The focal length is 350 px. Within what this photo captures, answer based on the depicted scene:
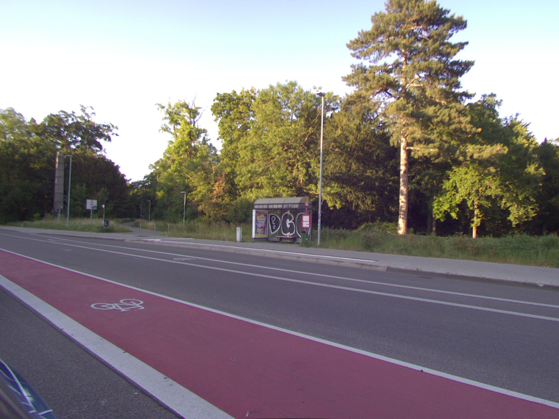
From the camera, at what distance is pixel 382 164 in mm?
47072

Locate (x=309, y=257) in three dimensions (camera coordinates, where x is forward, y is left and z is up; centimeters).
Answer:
(1454, -125, -197)

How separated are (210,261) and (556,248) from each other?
13722 millimetres

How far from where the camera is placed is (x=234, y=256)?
15.7 meters

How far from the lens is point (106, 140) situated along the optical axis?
6944 centimetres

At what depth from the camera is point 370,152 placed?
46.7 metres

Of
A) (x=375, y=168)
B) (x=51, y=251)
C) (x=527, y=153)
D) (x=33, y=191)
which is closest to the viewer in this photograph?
(x=51, y=251)

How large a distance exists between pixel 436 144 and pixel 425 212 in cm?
2126

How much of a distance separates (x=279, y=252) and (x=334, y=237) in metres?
4.64

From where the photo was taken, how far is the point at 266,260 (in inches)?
564

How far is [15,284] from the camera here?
7798 millimetres

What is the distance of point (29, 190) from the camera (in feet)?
183

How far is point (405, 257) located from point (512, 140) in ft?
98.5

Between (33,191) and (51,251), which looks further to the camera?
(33,191)

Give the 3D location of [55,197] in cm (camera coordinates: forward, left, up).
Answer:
(5798, 3614, 192)

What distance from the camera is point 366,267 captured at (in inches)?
491

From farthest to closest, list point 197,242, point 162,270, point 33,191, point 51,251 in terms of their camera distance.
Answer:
point 33,191
point 197,242
point 51,251
point 162,270

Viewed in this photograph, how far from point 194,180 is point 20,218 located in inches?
1637

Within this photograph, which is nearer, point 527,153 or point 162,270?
point 162,270

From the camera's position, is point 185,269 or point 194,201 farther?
point 194,201

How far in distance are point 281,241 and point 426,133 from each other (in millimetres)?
18111

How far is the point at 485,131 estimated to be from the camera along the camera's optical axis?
3599cm

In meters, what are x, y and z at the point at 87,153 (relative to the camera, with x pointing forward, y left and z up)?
(62.43, 33.49, 9.57)
